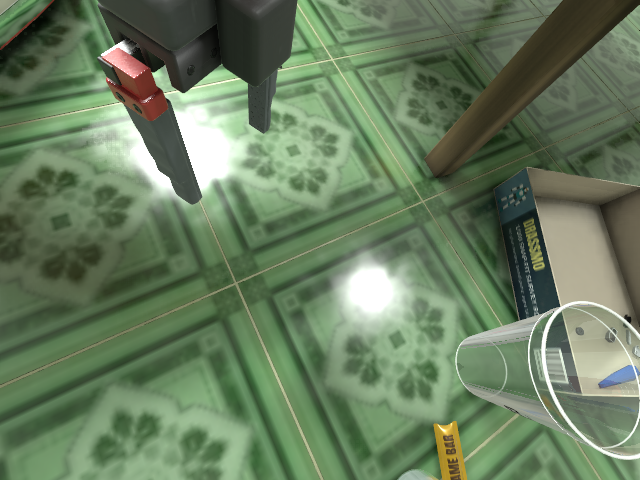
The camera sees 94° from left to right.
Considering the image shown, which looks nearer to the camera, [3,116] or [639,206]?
[3,116]

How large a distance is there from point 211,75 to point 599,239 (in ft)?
2.26

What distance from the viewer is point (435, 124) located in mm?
522

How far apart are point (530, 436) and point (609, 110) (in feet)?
2.27

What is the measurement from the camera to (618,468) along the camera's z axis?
1.236 ft

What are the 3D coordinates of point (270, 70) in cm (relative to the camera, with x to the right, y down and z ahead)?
(-2.4, -8.3, 14.6)

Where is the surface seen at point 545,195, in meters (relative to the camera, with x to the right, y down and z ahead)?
(0.383, -0.076, 0.507)

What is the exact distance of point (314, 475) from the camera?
310 mm

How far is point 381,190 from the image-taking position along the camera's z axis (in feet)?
1.48

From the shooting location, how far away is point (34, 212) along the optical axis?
0.34 m

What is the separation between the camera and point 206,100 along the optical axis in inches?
17.44

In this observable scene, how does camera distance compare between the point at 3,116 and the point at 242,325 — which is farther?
the point at 3,116

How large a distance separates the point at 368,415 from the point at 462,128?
0.38m

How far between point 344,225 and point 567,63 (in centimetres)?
28.9

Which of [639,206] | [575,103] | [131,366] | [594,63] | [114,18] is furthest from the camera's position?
[594,63]

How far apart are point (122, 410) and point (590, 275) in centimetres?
65.9

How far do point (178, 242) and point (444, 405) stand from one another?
0.38 meters

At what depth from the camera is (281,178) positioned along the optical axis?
42.3cm

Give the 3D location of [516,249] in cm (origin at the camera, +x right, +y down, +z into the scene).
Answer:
(28.8, 1.4, 43.8)

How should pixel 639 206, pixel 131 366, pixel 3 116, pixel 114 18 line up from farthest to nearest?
pixel 639 206, pixel 3 116, pixel 131 366, pixel 114 18

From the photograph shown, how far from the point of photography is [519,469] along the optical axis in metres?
0.35

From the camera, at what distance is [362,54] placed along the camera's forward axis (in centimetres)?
54.6

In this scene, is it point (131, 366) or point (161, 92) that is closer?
point (161, 92)
